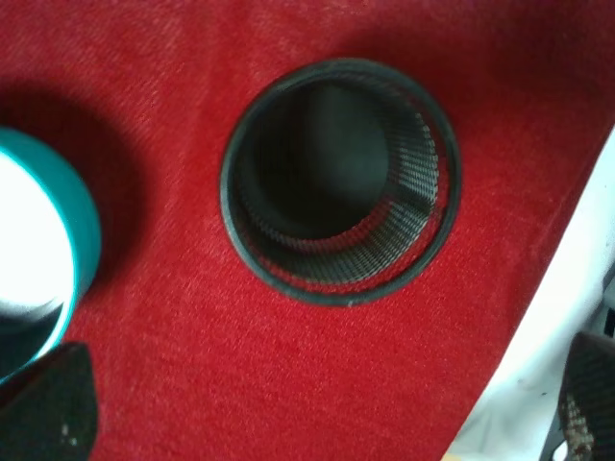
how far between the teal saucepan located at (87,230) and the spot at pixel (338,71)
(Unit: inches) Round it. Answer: It comes to 6 in.
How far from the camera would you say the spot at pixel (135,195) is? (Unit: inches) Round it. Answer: Roughly 12 in.
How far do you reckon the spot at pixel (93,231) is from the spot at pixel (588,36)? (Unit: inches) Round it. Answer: Around 11 in.
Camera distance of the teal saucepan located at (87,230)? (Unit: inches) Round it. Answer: The teal saucepan located at (87,230) sits about 11 in away.
